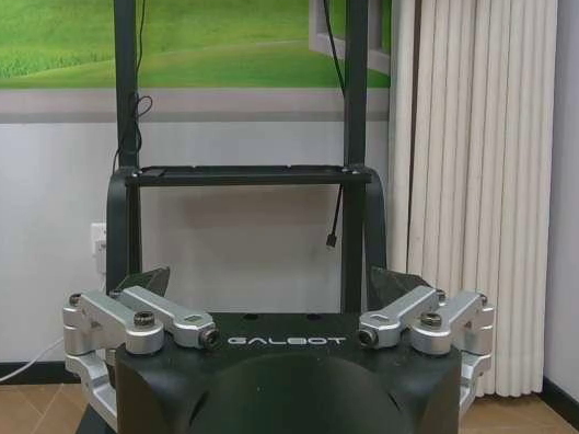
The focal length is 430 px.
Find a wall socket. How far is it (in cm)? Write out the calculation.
Pixel: (96, 240)
Endpoints: (99, 223), (99, 272)
Apparent size = 272 - 223 = 49 px
Physical size ≈ 12.8 cm
Depth = focal length * physical size / apparent size = 430 * 12.8 / 49 = 112.3 cm
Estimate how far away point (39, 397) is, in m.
1.063
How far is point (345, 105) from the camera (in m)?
1.013
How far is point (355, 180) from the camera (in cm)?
83.3
